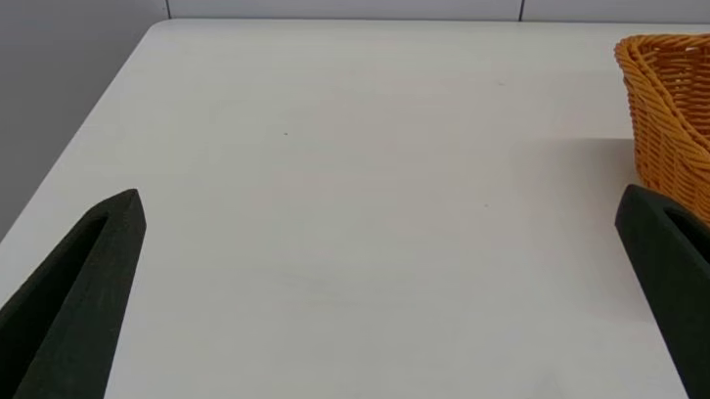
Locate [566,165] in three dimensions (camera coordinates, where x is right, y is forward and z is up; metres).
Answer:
(0.162, 0.489, 0.025)

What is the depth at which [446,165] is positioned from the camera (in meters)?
0.483

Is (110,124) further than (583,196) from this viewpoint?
Yes

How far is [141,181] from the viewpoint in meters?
0.453

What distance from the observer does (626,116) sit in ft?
1.805

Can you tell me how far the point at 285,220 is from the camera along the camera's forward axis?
42.6 cm

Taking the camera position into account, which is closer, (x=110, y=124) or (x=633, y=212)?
(x=633, y=212)

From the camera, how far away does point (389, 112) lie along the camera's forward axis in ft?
1.776

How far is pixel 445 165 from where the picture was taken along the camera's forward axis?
1.586 ft

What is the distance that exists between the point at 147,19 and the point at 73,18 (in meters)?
0.080

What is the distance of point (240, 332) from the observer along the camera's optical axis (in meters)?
0.348

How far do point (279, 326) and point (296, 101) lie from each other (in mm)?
253

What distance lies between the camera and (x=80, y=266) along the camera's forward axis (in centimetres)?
9.5

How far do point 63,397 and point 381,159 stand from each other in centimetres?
41.4

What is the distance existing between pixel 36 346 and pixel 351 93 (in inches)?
19.45

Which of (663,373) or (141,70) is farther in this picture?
(141,70)

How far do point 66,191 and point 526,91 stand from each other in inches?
15.54

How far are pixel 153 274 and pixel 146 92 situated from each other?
9.05 inches

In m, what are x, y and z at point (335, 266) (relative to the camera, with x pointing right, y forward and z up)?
(-0.012, 0.393, -0.042)

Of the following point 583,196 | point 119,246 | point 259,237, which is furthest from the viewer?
point 583,196

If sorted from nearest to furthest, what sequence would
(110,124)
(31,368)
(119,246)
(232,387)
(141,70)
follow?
(31,368), (119,246), (232,387), (110,124), (141,70)

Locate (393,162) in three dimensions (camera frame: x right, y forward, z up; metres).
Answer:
(0.029, 0.483, 0.027)

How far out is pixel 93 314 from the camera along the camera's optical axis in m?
0.090
